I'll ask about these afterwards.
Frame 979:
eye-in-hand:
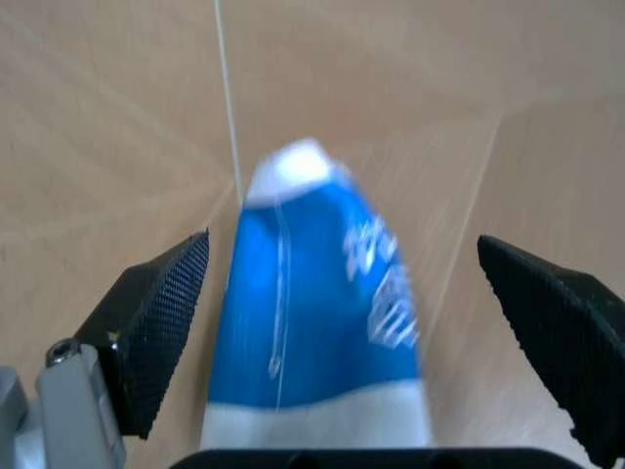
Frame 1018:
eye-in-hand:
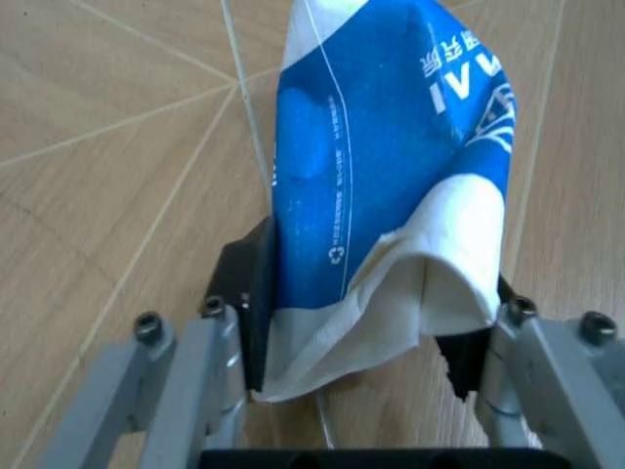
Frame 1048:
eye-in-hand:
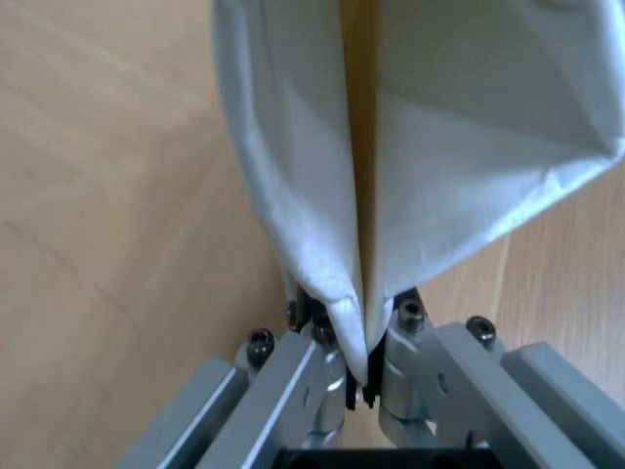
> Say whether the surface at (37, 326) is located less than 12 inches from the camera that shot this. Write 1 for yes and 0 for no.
1
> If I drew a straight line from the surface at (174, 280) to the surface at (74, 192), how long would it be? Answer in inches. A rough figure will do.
3 inches
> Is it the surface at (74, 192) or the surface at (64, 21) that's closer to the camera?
the surface at (74, 192)
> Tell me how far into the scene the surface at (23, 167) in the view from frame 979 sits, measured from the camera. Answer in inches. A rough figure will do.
9 inches
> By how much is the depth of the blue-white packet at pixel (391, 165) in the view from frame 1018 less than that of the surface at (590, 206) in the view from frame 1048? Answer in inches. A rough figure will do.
2 inches
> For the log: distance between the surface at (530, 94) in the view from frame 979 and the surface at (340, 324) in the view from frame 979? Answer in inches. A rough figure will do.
9 inches
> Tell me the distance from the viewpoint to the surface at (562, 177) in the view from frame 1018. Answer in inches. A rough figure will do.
5 inches
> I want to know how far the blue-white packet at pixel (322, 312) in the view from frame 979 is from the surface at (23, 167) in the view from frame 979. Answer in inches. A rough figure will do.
9 inches
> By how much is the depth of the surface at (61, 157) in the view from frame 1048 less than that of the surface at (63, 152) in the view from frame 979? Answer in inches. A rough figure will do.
2 inches
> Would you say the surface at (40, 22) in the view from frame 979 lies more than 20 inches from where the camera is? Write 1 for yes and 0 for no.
0
